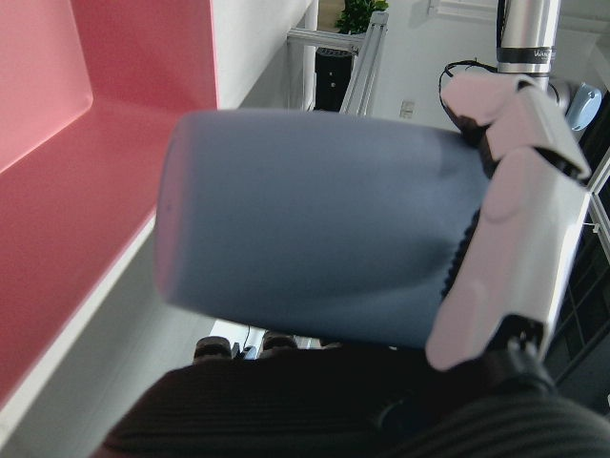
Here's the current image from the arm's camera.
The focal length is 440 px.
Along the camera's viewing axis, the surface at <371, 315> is 4.3 in out.
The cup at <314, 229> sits 4.0 in from the camera.
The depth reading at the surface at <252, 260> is 4.4 in.
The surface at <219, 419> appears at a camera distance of 3.6 in.
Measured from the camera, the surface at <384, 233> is 4.0 in away.
